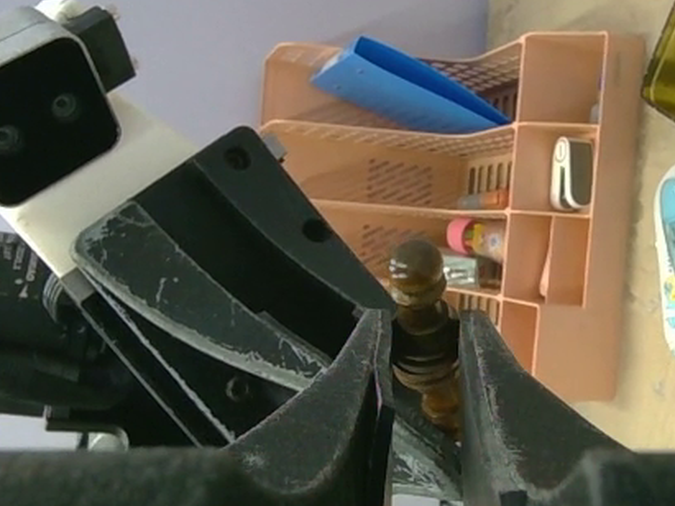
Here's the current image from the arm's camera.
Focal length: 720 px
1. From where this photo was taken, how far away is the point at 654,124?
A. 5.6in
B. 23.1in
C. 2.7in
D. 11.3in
B
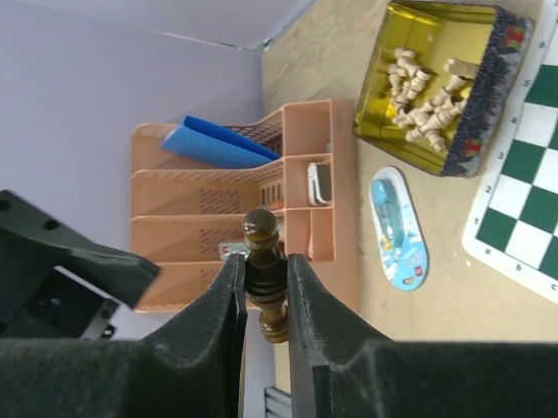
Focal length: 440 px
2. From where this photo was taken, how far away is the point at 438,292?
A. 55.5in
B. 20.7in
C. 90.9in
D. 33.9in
B
